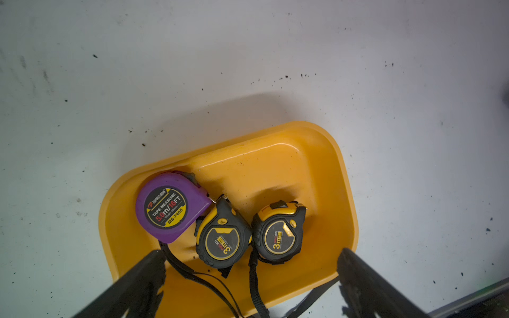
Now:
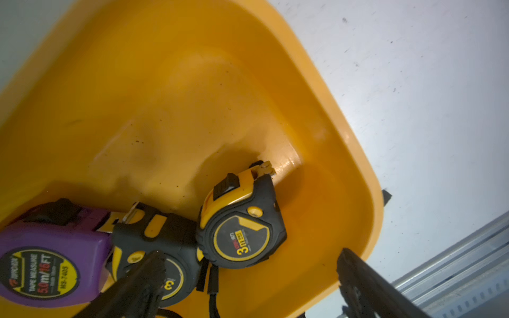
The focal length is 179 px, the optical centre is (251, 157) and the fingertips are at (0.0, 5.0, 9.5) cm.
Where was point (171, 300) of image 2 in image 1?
[222, 263]
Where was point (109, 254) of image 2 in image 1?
[204, 215]
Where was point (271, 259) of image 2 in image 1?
[285, 264]
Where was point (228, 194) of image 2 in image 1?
[282, 209]
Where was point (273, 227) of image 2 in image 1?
[297, 239]
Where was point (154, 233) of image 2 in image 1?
[234, 213]
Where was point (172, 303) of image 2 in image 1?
[221, 265]
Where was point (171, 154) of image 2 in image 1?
[253, 177]
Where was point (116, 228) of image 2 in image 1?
[221, 199]
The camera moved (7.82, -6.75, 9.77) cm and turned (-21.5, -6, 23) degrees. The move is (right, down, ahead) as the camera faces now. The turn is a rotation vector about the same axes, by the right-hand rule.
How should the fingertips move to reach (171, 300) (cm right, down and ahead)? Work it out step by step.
Same point in image 1: (222, 263)
Lens distortion: small
Corrected for the turn = (222, 263) rotated by (21.5, 6, -23) degrees = (269, 186)
Disparity in y = 186 - 300 = -114 px
Pixels from centre = 186 - 157 = 29 px
Depth = (focal length × move down - pixels from centre × move ahead) / disparity = (179 × (-6.75) - 29 × 9.77) / (-114) = (-1208.25 - 283.33) / (-114) = -1491.58 / (-114) = 13.1 cm
Right of the camera ≈ -5.9 cm
Down from the camera ≈ 9.9 cm
From the fingertips = (right, down, depth) - fingertips = (-5.9, 9.9, 13.1) - (0.0, 5.0, 9.5) = (-5.9, 4.9, 3.6) cm
Between the fingers? no
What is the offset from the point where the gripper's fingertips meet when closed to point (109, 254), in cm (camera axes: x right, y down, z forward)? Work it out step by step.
Same point in image 1: (204, 215)
Lens distortion: small
Corrected for the turn = (204, 215) rotated by (21.5, 6, -23) degrees = (237, 156)
Disparity in x = 237 - 109 = 128 px
Pixels from centre = 237 - 251 = -14 px
Depth = (focal length × move right - pixels from centre × move ahead) / disparity = (179 × 7.82 - (-14) × 9.77) / 128 = (1399.78 - (-136.78)) / 128 = 1536.56 / 128 = 12.0 cm
Right of the camera ≈ -9.5 cm
Down from the camera ≈ 6.1 cm
From the fingertips = (right, down, depth) - fingertips = (-9.5, 6.1, 12.0) - (0.0, 5.0, 9.5) = (-9.5, 1.1, 2.5) cm
Between the fingers? no
